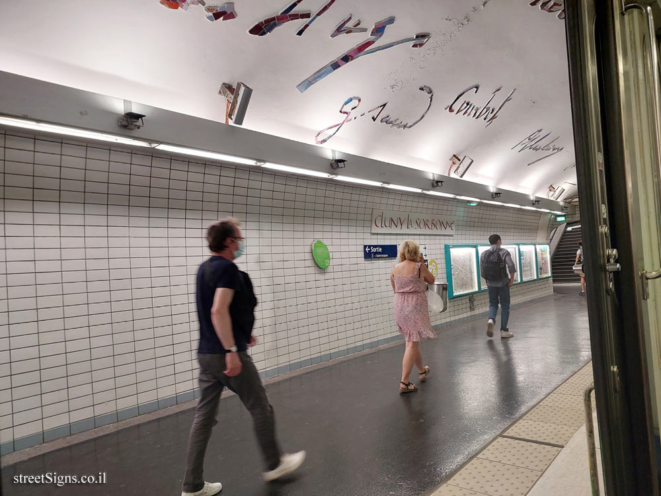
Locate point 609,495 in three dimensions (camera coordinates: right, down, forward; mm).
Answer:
(1017, 899, 1530)

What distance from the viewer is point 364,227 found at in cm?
744

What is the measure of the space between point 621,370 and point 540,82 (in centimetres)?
662

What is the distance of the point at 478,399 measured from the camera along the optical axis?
14.1 ft

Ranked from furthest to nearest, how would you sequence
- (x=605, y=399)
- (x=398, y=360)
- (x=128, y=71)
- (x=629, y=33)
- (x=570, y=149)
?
(x=570, y=149)
(x=398, y=360)
(x=128, y=71)
(x=629, y=33)
(x=605, y=399)

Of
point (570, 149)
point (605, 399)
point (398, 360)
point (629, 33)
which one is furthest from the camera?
point (570, 149)

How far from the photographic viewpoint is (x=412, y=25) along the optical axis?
486cm

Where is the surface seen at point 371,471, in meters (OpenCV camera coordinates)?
(0.29, 1.59, 3.00)

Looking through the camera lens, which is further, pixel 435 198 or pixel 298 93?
pixel 435 198

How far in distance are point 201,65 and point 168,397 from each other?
3.65m

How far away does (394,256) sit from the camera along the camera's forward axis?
8.01m

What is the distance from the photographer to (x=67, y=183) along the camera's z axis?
4.10 meters

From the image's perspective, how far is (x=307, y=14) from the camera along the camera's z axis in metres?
4.27

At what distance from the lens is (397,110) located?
20.8 ft

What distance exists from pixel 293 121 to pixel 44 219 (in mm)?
3093

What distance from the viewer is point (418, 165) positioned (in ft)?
26.0

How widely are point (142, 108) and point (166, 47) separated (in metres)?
0.68

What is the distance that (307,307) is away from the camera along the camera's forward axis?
629 cm

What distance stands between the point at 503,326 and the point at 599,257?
6.65m

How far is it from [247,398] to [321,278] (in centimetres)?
370

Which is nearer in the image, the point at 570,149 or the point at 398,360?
the point at 398,360

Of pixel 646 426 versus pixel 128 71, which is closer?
pixel 646 426

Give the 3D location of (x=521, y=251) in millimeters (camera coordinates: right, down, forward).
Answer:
(5697, 108, 12516)
